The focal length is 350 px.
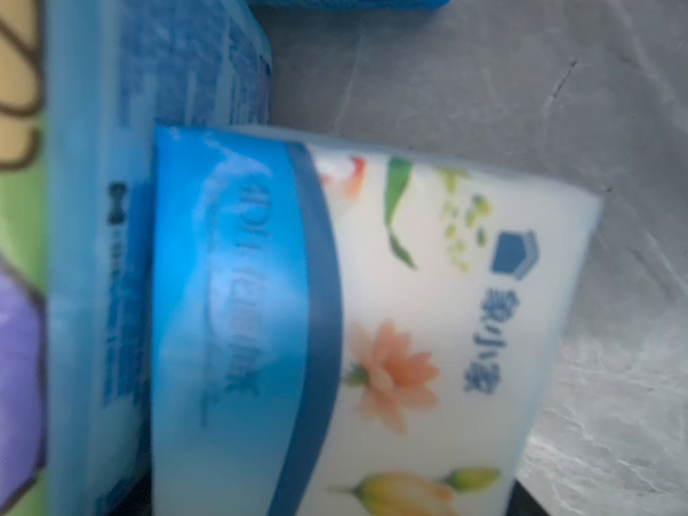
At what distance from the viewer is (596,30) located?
0.398 ft

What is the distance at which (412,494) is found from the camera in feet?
0.181

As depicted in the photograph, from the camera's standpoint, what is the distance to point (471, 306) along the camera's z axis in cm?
4.8

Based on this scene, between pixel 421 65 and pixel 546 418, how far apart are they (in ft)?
0.471

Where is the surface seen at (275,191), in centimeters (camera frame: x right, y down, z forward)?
(-0.9, -0.8, 4.5)

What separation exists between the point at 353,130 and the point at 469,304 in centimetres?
9.8

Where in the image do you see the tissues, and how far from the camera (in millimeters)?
(354,330), 49 millimeters

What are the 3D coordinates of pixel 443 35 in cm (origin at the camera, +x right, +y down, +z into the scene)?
(3.4, -7.2, 12.3)

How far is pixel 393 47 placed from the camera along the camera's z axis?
12.5 cm

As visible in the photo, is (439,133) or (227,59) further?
(439,133)

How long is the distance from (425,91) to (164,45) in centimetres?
9.8

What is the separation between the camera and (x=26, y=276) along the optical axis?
4.1 centimetres

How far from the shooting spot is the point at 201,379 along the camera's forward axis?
5.1 cm

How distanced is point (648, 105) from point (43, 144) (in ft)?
0.552

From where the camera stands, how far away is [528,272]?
47 millimetres

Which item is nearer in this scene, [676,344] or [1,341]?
[1,341]

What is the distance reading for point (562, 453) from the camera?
0.159 meters

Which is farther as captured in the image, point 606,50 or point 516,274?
point 606,50
